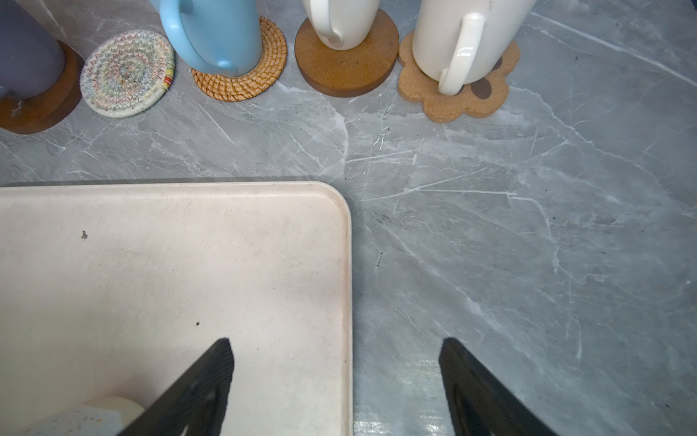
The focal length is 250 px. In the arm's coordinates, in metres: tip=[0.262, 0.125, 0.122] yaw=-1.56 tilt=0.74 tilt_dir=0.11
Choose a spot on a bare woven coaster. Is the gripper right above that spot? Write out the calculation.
Bare woven coaster: pixel (245, 87)
Where the gripper would land: (348, 317)
Gap right in the picture ≈ -0.107 m
Gap up in the picture ≈ 0.210 m
Picture right, in the arm's axes = (cos(yaw), sin(yaw)) = (cos(-1.56), sin(-1.56)) = (0.011, -1.000)
Picture up, in the arm's axes = (-sin(yaw), cos(yaw)) = (1.000, 0.011)
Move = gap right · picture right + gap up · picture up = -0.107 · (0.011, -1.000) + 0.210 · (1.000, 0.011) = (0.209, 0.109) m
Target = tip + move = (0.262, 0.125) + (0.209, 0.109) = (0.471, 0.234) m
Length of the move = √(0.209² + 0.109²) = 0.236 m
Lined up (within 0.02 m)? 0.236 ≥ 0.02, so no
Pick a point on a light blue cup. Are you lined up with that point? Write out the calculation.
Light blue cup: pixel (211, 29)
Where the gripper would land: (348, 317)
Gap right in the picture ≈ -0.107 m
Gap up in the picture ≈ 0.211 m
Picture right, in the arm's axes = (cos(yaw), sin(yaw)) = (cos(-1.56), sin(-1.56)) = (0.011, -1.000)
Picture up, in the arm's axes = (-sin(yaw), cos(yaw)) = (1.000, 0.011)
Move = gap right · picture right + gap up · picture up = -0.107 · (0.011, -1.000) + 0.211 · (1.000, 0.011) = (0.210, 0.109) m
Target = tip + move = (0.262, 0.125) + (0.210, 0.109) = (0.472, 0.234) m
Length of the move = √(0.210² + 0.109²) = 0.237 m
Lined up (within 0.02 m)? 0.237 ≥ 0.02, so no
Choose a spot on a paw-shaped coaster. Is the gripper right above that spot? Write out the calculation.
Paw-shaped coaster: pixel (482, 96)
Where the gripper would land: (348, 317)
Gap right in the picture ≈ 0.132 m
Gap up in the picture ≈ 0.187 m
Picture right, in the arm's axes = (cos(yaw), sin(yaw)) = (cos(-1.56), sin(-1.56)) = (0.011, -1.000)
Picture up, in the arm's axes = (-sin(yaw), cos(yaw)) = (1.000, 0.011)
Move = gap right · picture right + gap up · picture up = 0.132 · (0.011, -1.000) + 0.187 · (1.000, 0.011) = (0.188, -0.130) m
Target = tip + move = (0.262, 0.125) + (0.188, -0.130) = (0.450, -0.005) m
Length of the move = √(0.188² + (-0.130)²) = 0.229 m
Lined up (within 0.02 m)? 0.229 ≥ 0.02, so no
